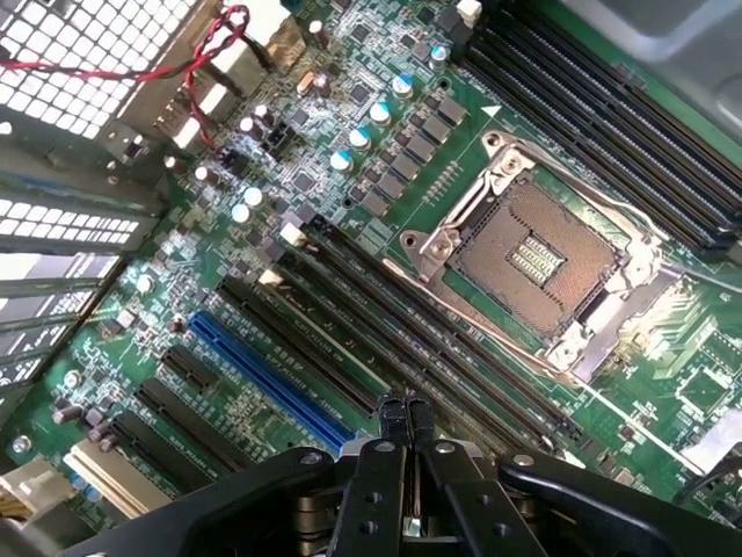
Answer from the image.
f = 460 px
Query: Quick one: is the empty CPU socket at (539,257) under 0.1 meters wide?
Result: Yes
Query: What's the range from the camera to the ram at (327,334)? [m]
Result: 0.204 meters
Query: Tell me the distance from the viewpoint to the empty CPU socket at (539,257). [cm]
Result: 19.6 centimeters
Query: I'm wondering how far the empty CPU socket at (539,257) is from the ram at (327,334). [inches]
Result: 3.9 inches
